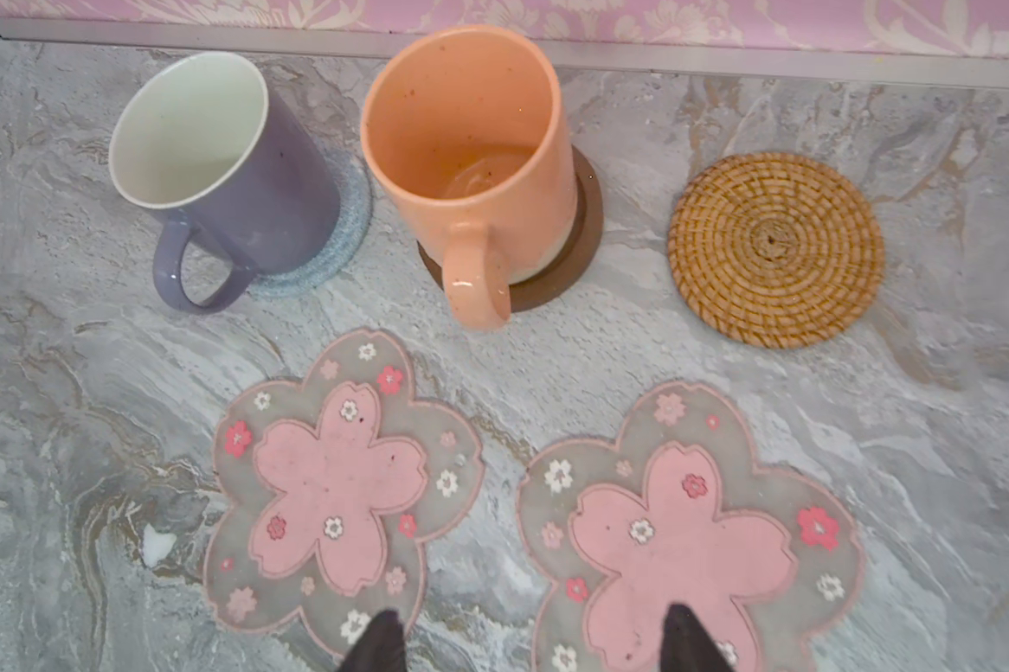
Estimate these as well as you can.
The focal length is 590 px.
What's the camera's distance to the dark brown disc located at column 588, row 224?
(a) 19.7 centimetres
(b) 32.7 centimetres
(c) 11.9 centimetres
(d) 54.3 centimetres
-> b
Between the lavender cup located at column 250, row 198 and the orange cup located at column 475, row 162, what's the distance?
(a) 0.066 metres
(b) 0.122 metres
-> b
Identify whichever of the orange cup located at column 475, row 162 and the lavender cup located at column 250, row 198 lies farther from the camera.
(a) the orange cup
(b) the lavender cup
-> a
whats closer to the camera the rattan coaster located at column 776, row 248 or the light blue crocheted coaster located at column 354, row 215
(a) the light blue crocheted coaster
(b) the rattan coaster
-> b
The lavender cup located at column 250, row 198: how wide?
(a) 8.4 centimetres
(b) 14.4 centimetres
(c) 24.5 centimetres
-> a
